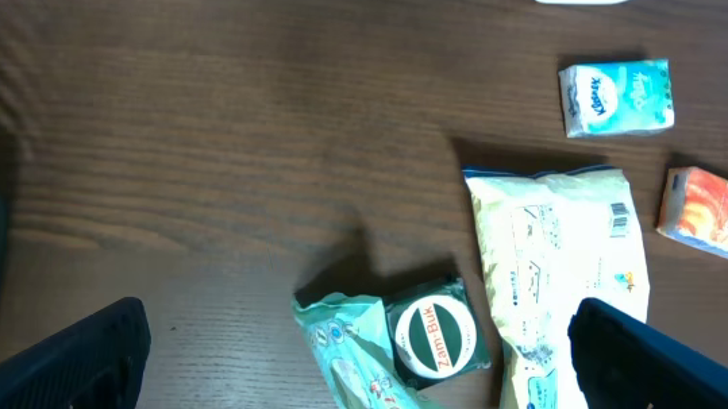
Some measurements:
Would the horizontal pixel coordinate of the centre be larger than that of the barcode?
no
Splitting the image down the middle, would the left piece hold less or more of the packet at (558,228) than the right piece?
less
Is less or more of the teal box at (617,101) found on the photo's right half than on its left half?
more
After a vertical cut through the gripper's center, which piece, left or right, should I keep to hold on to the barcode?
right
